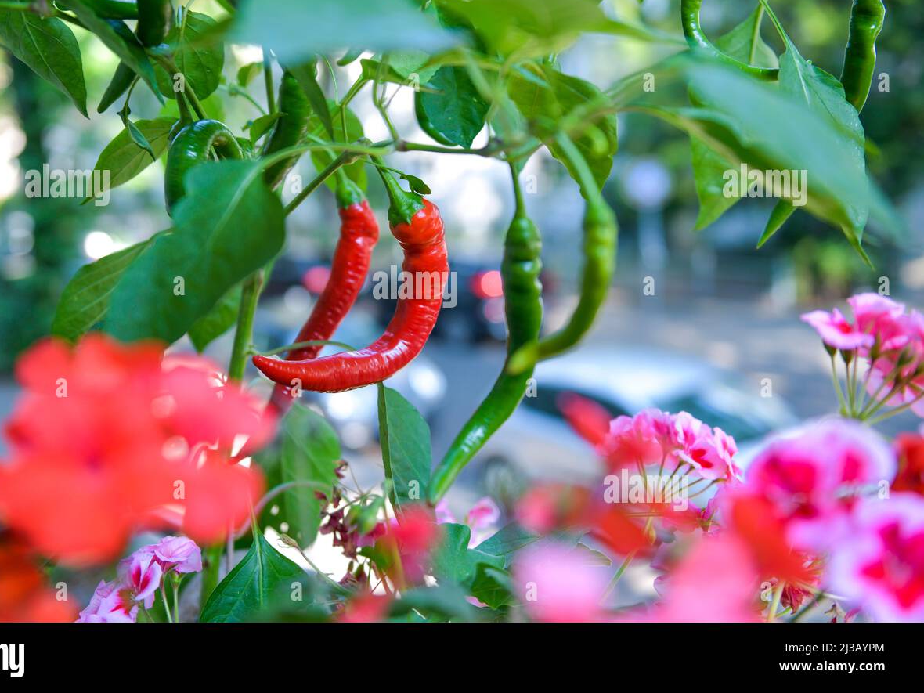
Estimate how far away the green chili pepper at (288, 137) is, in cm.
56.3
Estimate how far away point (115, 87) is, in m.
0.552
